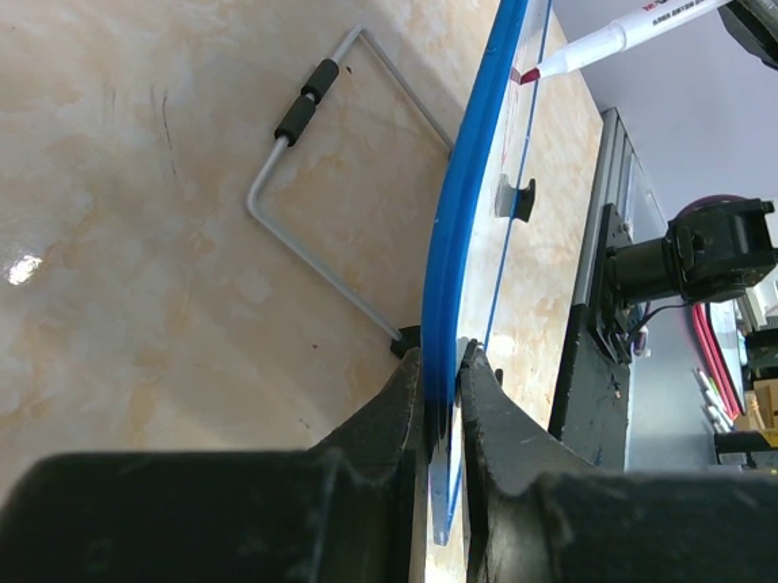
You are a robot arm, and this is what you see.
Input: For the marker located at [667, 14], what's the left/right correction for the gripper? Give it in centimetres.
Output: right 7.3 cm
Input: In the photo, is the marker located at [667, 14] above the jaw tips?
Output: yes
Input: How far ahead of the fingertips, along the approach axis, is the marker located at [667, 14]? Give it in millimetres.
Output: around 102 mm
